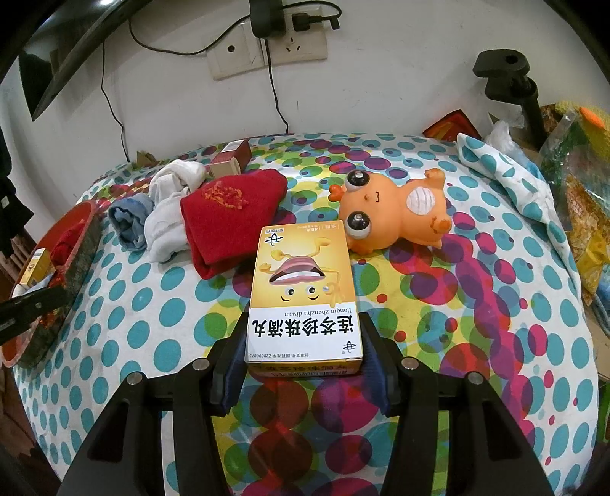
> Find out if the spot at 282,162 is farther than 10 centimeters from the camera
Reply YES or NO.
YES
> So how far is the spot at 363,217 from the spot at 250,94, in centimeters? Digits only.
28.8
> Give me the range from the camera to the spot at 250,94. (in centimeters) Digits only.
28.0
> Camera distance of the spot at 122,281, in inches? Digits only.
7.1
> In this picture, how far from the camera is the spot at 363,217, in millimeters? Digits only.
133
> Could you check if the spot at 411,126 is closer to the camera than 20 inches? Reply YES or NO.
YES
